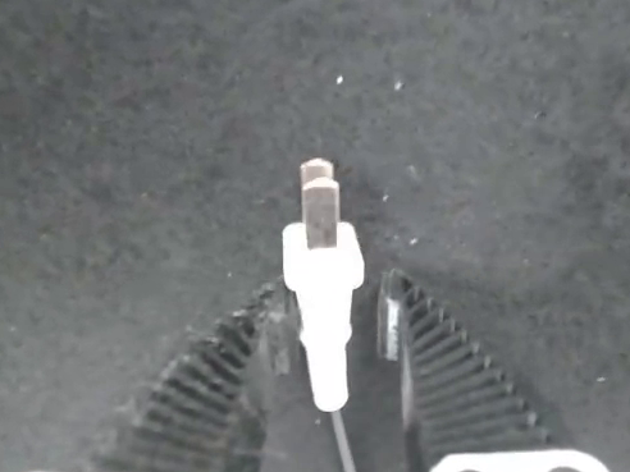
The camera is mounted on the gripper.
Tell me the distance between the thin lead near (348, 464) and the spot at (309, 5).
The distance is about 0.105 metres.
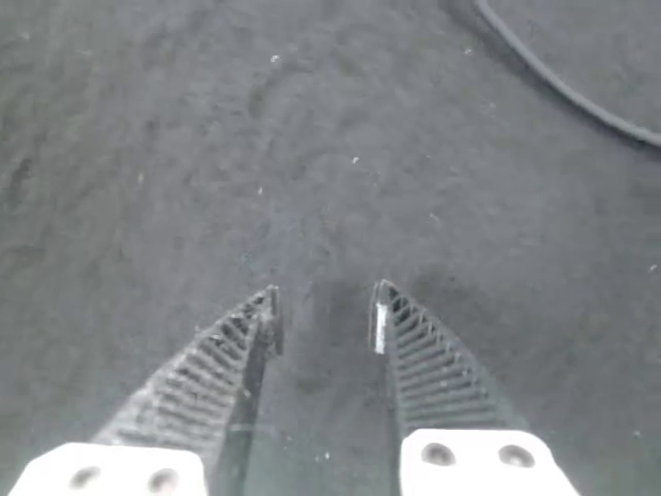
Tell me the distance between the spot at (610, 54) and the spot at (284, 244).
The distance is about 0.116 metres.
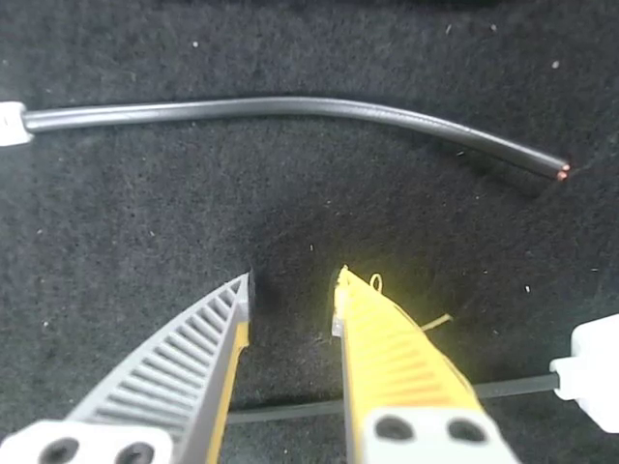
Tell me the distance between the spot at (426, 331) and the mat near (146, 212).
The distance is about 0.088 metres.
